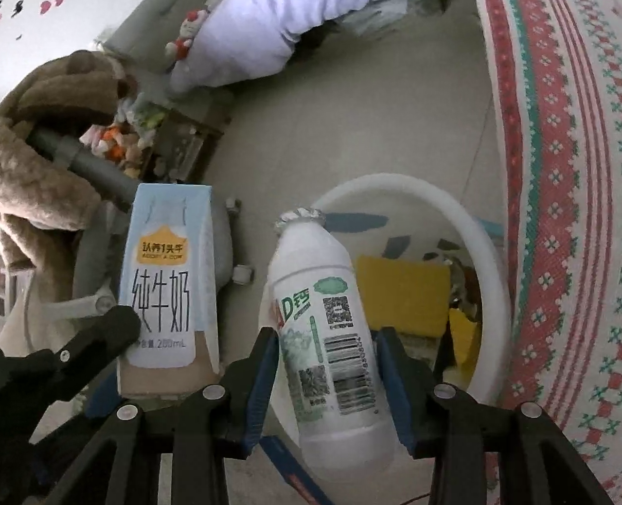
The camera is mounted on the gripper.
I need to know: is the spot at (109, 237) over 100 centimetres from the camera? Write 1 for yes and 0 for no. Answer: 0
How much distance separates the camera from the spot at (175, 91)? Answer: It's 121.0 centimetres away.
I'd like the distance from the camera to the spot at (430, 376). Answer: Roughly 8.1 centimetres from the viewpoint.
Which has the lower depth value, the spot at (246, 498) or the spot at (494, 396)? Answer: The nearer one is the spot at (494, 396).
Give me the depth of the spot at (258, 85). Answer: Its depth is about 125.1 centimetres.
